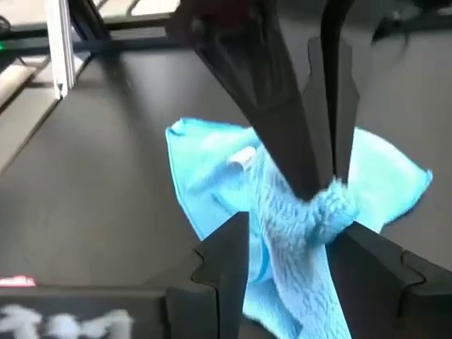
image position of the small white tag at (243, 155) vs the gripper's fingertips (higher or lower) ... higher
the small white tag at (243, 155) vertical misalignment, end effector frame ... down 3 centimeters
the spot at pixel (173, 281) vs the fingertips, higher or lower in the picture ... lower
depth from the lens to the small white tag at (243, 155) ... 27 centimeters
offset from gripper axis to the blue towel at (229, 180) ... left 3 centimeters, down 5 centimeters
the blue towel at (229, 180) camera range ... 27 centimeters
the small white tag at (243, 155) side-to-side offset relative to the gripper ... left 2 centimeters
